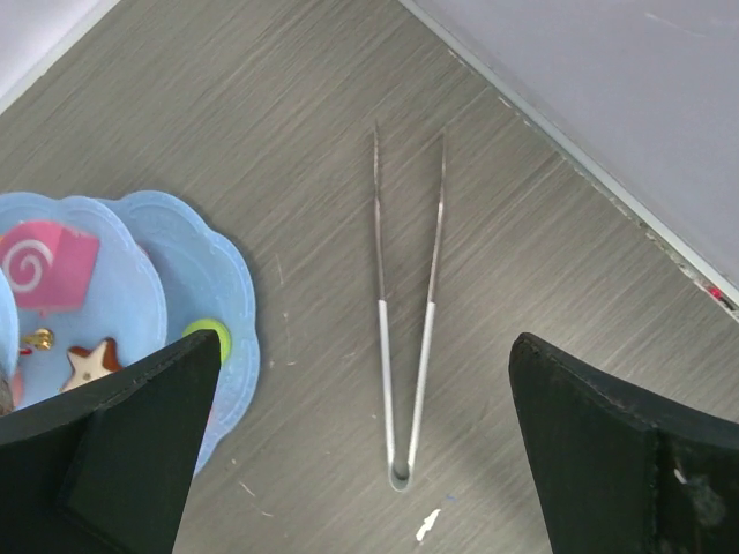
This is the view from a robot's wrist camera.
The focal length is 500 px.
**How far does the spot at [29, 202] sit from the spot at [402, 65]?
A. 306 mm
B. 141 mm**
A. 306 mm

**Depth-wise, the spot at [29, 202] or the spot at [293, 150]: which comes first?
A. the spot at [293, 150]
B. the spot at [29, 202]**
B. the spot at [29, 202]

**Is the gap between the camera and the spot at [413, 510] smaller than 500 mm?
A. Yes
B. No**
A. Yes

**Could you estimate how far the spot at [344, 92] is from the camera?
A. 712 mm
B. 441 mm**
B. 441 mm

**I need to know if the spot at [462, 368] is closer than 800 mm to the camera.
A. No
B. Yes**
B. Yes

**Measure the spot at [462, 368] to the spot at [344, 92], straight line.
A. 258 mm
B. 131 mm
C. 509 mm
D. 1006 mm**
A. 258 mm

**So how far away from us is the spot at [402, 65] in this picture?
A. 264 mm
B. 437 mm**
B. 437 mm

